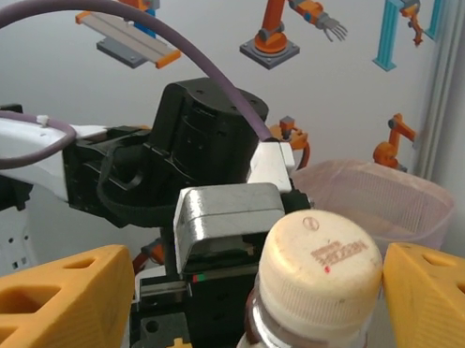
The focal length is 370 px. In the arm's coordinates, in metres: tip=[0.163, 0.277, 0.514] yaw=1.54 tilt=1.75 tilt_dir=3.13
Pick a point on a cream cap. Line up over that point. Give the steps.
Cream cap: at (322, 263)
Going straight down, the gripper lands at: (253, 315)
Gap right in the picture ~ 0.015 m
Gap up in the picture ~ -0.003 m
Picture right, in the arm's axes = (cos(yaw), sin(yaw)) = (cos(1.54), sin(1.54)) = (0.031, 1.000)
Picture up, in the arm's axes = (-sin(yaw), cos(yaw)) = (-1.000, 0.031)
Move = gap right * picture right + gap up * picture up = 0.015 * (0.031, 1.000) + (-0.003) * (-1.000, 0.031) = (0.003, 0.015) m
Target = tip + move = (0.163, 0.277) + (0.003, 0.015) = (0.166, 0.292) m
Distance to move = sqrt(0.003**2 + 0.015**2) = 0.015 m
Lined up to begin with (within 0.02 m)? 0.015 < 0.02, so yes
